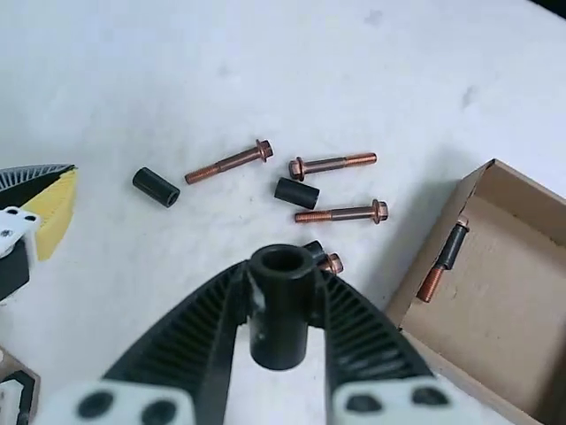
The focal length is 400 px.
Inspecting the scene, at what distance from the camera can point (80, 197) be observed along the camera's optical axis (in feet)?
1.03

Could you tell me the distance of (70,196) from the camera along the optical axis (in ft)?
0.80

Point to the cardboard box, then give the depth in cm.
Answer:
[522,355], 30.7 cm

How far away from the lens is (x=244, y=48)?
34.5cm

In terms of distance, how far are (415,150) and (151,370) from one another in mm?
299

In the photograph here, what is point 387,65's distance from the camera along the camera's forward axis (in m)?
0.35

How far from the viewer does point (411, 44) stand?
353 millimetres

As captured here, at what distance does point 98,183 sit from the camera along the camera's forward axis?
31.7cm

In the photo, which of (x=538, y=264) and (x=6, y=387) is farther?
(x=538, y=264)

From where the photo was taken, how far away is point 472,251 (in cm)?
32.0

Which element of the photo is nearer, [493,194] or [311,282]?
[311,282]

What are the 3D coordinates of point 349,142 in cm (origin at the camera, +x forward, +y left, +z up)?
(33.4, -4.9, 5.9)

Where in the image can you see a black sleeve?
[281, 310]

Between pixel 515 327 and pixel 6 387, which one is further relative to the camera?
pixel 515 327

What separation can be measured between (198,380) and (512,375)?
0.30 m

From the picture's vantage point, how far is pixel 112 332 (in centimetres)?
29.6

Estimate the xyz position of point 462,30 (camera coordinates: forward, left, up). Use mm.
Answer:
(358, -152, 163)

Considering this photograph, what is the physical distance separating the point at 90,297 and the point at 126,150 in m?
0.12
